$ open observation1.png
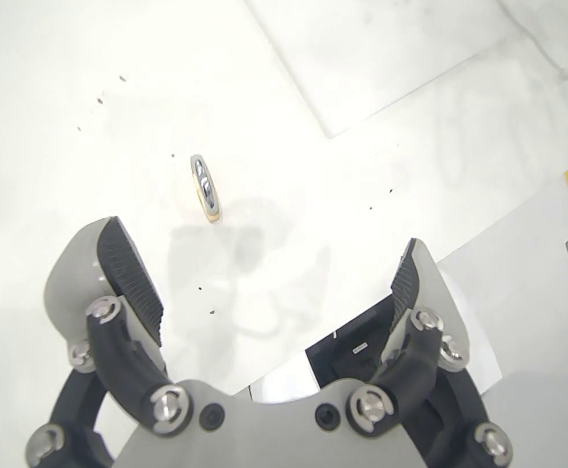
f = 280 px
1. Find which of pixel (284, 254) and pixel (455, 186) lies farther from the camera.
pixel (455, 186)
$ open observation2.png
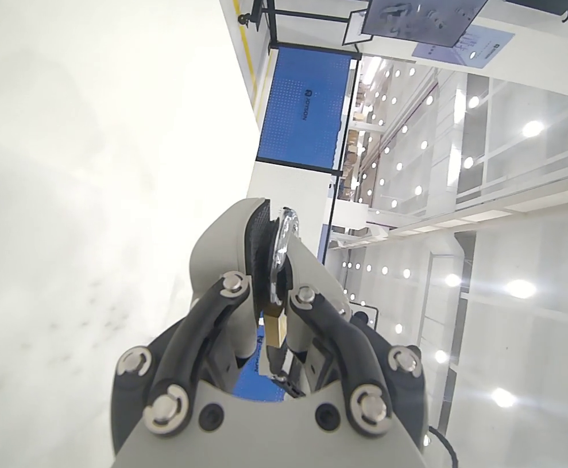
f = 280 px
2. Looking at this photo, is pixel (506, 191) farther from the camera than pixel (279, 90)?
yes
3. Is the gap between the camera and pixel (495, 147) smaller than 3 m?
no
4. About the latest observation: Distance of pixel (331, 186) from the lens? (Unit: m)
3.227 m
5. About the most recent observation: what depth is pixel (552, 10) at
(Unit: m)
2.319 m
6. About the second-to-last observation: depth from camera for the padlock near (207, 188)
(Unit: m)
0.196 m
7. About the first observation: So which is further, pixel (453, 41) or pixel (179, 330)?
pixel (453, 41)
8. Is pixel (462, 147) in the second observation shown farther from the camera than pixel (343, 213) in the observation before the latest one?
yes
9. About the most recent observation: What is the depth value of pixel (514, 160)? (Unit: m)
5.216 m
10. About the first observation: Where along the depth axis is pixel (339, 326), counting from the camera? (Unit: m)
0.248 m
